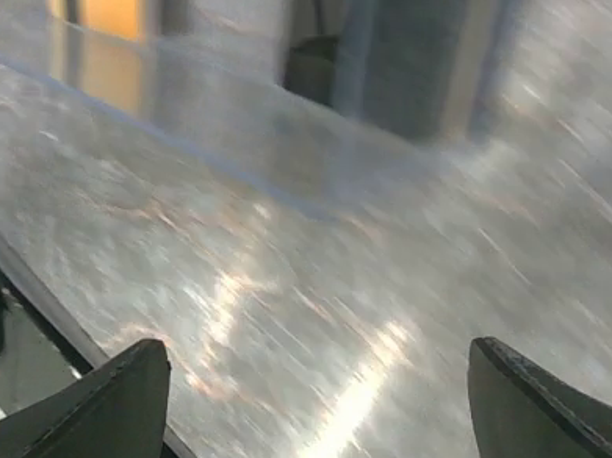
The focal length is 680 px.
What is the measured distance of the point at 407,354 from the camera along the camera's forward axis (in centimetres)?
22.1

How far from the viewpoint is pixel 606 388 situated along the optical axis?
0.580 ft

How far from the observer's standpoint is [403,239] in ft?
0.686

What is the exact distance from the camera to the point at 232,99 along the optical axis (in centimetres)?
24.1

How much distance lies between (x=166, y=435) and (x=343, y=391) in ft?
0.455

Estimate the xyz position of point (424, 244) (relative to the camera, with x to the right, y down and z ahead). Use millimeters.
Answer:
(36, 5, 204)

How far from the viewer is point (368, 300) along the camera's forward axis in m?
0.225

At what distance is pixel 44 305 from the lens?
395 mm

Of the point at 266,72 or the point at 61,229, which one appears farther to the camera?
the point at 61,229

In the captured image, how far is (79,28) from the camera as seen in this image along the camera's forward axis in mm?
290

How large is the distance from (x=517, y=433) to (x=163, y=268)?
0.702 ft

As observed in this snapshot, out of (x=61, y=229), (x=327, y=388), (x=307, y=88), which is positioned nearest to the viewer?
(x=307, y=88)

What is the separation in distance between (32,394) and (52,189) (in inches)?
6.27

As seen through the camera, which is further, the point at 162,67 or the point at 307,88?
the point at 162,67

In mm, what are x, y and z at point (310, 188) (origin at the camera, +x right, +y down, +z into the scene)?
(2, -13, 228)

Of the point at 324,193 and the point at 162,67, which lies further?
the point at 162,67

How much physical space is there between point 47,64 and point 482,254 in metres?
0.222

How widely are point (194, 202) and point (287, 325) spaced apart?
0.062 metres

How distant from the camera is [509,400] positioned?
116 millimetres

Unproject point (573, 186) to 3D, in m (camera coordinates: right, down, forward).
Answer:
(0.067, -0.010, 0.169)

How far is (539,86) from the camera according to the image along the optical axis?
0.552ft

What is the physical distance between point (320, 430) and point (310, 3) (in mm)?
156

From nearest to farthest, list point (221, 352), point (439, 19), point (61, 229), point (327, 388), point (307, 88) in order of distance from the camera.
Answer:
point (439, 19) < point (307, 88) < point (327, 388) < point (221, 352) < point (61, 229)
